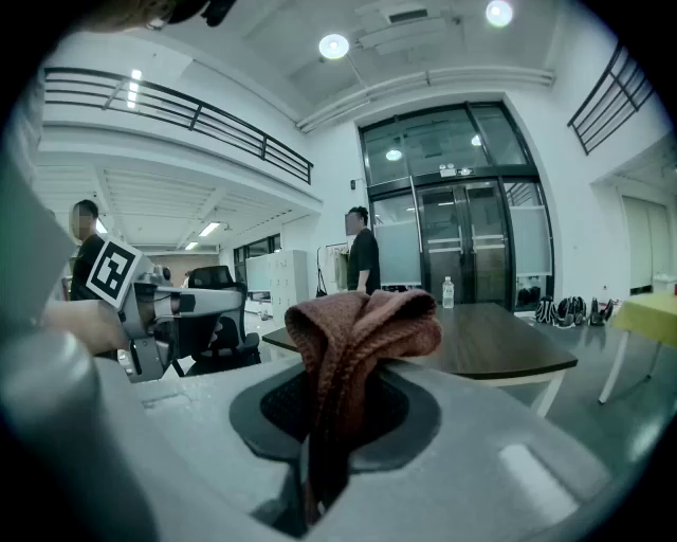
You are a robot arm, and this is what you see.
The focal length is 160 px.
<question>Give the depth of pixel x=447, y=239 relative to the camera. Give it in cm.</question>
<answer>Roughly 248.3 centimetres.</answer>
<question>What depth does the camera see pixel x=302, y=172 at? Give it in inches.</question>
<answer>Roughly 123.0 inches.</answer>
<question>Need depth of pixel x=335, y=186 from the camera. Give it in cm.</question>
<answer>Roughly 314.5 centimetres.</answer>
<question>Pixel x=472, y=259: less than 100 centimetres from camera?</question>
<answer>No.</answer>
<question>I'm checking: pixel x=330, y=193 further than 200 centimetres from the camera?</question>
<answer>Yes.</answer>
